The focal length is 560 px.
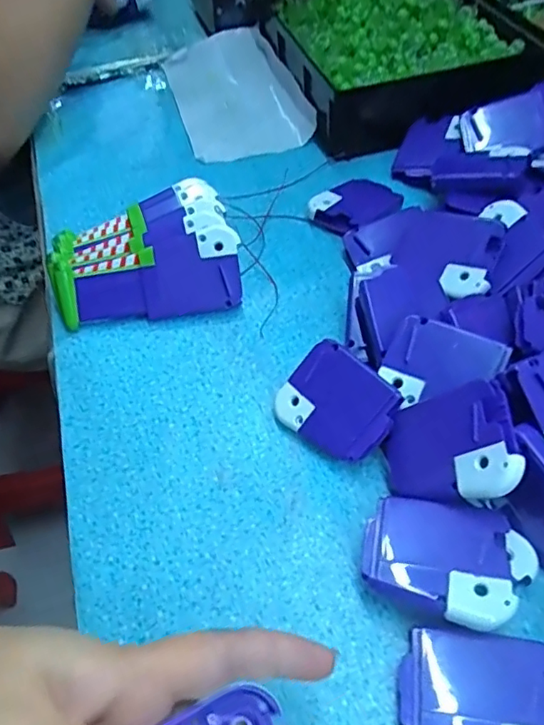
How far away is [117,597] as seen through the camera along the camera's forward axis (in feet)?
0.85

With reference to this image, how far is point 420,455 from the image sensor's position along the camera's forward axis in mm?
271

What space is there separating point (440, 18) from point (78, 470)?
511 millimetres

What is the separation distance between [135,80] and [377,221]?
0.34 metres

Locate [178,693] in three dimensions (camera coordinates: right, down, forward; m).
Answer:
(-0.031, 0.111, 0.180)

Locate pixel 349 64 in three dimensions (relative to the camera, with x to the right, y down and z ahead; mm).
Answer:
(66, -256, 516)

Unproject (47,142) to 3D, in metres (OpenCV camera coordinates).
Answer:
(-0.204, -0.197, 0.518)

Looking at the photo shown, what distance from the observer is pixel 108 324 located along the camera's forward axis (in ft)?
1.22

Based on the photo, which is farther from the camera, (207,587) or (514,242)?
(514,242)

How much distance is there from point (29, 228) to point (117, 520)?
45.5cm

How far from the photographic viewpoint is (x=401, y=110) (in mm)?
475

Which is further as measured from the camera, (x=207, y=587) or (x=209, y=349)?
(x=209, y=349)

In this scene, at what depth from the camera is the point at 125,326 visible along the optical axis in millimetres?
372

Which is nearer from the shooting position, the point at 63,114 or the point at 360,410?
the point at 360,410

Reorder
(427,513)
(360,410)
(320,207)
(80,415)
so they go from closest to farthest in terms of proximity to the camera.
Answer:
(427,513), (360,410), (80,415), (320,207)

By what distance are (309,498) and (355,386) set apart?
6.3cm

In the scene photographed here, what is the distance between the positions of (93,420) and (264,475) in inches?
4.32

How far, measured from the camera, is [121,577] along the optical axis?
265 mm

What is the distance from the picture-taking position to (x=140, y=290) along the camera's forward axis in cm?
37.0

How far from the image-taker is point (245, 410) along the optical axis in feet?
1.08

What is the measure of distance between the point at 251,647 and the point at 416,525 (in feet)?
0.33

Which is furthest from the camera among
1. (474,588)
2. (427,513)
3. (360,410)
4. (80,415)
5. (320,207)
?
(320,207)

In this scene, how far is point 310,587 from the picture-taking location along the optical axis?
0.26 metres
